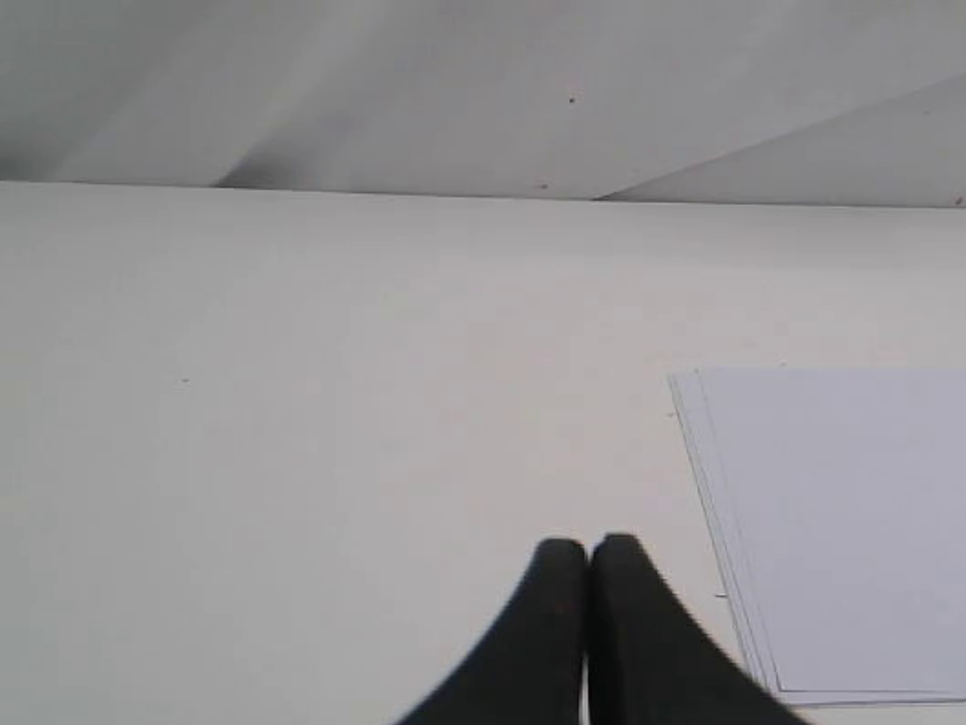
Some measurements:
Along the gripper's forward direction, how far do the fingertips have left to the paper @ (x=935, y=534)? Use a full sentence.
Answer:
The forward distance from the fingertips along the tool axis to the paper @ (x=935, y=534) is 253 millimetres.
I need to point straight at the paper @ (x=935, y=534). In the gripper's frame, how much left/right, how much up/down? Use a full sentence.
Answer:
To line the gripper up with the paper @ (x=935, y=534) in its own frame, it should move 155 millimetres to the right and 125 millimetres down.
